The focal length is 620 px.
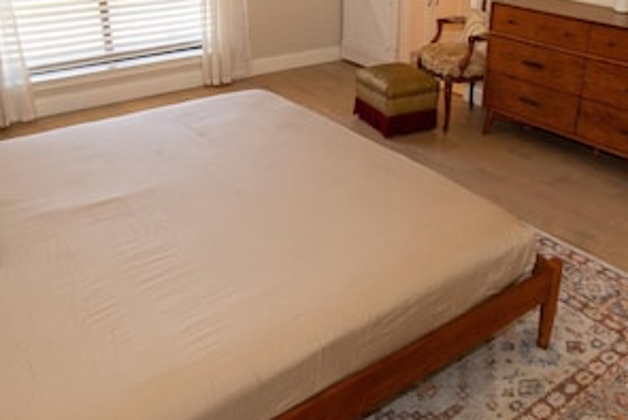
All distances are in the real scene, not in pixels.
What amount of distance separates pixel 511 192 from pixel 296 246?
6.25 ft

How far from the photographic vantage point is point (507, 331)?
7.99ft

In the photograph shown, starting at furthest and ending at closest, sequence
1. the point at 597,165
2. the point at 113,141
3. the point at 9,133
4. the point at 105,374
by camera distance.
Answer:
the point at 9,133
the point at 597,165
the point at 113,141
the point at 105,374

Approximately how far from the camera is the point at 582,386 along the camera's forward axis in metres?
2.18

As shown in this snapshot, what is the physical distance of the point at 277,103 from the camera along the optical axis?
3098mm

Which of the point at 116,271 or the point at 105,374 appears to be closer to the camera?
the point at 105,374

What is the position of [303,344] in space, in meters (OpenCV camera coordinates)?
(-0.02, 0.33, 1.66)

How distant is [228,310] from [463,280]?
717mm

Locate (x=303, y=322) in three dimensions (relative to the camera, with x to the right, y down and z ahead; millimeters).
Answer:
(-20, 286, 1686)

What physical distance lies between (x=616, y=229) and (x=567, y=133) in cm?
83

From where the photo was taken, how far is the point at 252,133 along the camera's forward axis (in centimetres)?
274

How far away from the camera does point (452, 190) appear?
2269 millimetres

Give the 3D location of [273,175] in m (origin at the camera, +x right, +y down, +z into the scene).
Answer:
(-0.14, -0.14, 2.37)

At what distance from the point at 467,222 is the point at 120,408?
117cm

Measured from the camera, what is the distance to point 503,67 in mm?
3920

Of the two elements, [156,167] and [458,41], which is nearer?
[156,167]

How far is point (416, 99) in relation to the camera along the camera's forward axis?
4084 mm

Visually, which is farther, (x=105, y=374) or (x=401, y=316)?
(x=401, y=316)

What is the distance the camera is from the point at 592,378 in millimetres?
2209

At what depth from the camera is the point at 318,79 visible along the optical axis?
536 centimetres

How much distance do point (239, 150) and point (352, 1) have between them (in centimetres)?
349

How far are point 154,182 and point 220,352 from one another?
3.15 ft

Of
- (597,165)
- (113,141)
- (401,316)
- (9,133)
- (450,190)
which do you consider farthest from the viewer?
(9,133)
